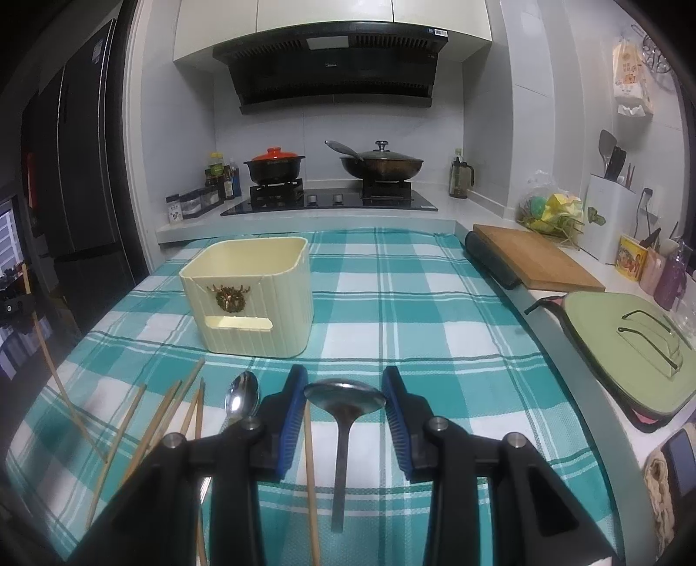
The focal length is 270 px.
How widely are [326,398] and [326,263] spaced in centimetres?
50.1

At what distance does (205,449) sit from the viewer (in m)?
0.06

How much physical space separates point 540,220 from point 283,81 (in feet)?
3.63

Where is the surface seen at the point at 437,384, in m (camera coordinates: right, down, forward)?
(0.112, 0.100, 0.295)

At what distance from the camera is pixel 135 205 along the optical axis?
0.66 meters

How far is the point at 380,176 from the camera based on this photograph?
0.85 meters

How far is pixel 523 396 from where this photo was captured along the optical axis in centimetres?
25.9

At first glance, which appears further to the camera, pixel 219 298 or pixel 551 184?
pixel 551 184

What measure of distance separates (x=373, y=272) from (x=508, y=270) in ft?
0.89

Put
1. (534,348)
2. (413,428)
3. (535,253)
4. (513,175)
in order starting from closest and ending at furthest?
(413,428) → (534,348) → (535,253) → (513,175)

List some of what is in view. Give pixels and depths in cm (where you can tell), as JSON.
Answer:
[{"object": "green lid", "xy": [627, 348]}, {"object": "red-lidded pot", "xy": [274, 168], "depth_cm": 88.4}, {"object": "holder", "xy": [252, 305], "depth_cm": 29.7}, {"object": "cutting board", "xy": [535, 257], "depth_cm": 42.8}, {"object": "lifted chopstick", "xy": [48, 348]}, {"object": "teal checked tablecloth", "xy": [413, 305], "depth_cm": 44.2}]

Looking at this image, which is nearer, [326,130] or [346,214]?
[346,214]

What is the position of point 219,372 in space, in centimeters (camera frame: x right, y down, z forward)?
(-16.2, 9.4, 31.7)

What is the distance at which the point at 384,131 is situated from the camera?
3.476ft

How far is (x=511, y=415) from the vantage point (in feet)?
0.79

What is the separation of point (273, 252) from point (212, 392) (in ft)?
0.72

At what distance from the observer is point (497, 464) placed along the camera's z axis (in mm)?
58

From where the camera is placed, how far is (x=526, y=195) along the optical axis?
66.1 centimetres
